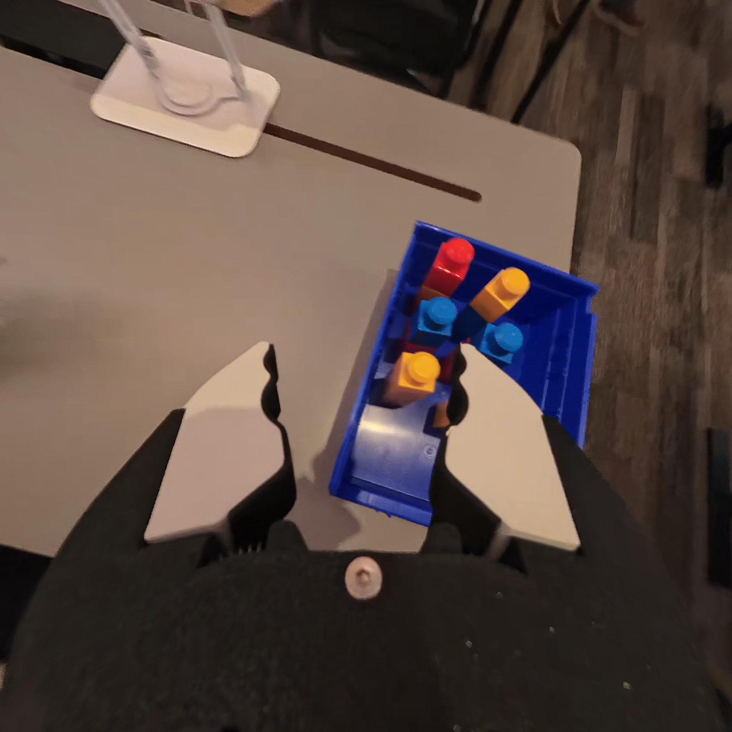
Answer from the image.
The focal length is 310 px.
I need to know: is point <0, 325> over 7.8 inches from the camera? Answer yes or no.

yes

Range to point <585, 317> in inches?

13.1

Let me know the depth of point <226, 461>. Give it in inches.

2.8

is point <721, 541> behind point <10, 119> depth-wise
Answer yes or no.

yes

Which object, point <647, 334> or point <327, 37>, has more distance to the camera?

point <647, 334>

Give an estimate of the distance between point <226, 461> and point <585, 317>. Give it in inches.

15.1

